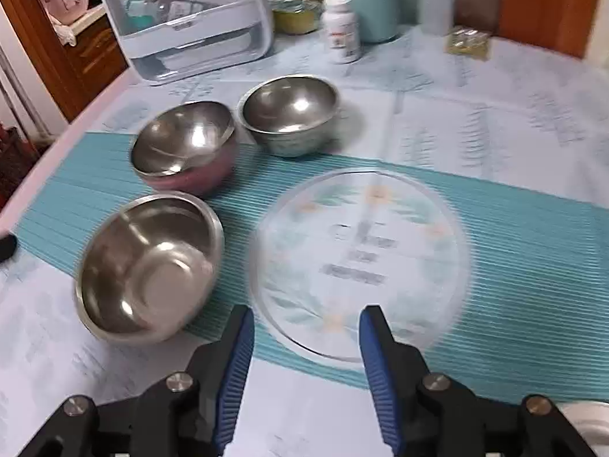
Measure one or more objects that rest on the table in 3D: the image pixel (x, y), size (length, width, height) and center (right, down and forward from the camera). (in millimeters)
1. stainless steel bowl: [151, 266]; [150, 141, 48]; [-137, 41, 300] mm

